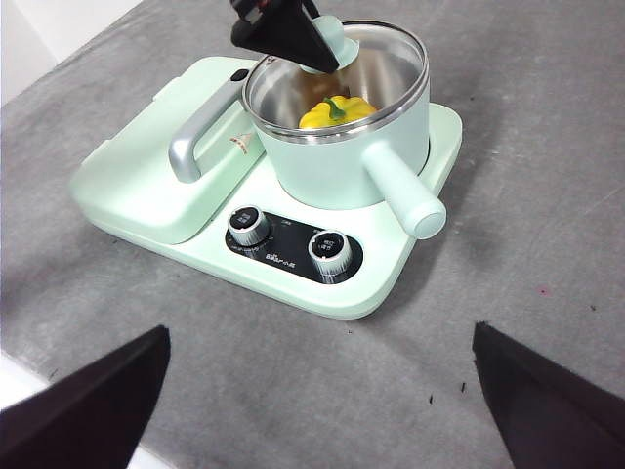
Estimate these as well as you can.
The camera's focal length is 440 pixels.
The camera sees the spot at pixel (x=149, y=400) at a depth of 11.1 centimeters.
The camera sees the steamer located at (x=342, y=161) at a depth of 35.0 centimeters.
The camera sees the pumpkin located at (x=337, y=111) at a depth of 39.3 centimeters.
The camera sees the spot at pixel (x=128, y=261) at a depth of 49.0 centimeters.
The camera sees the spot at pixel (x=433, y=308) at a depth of 37.8 centimeters.
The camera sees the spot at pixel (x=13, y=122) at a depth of 75.7 centimeters.
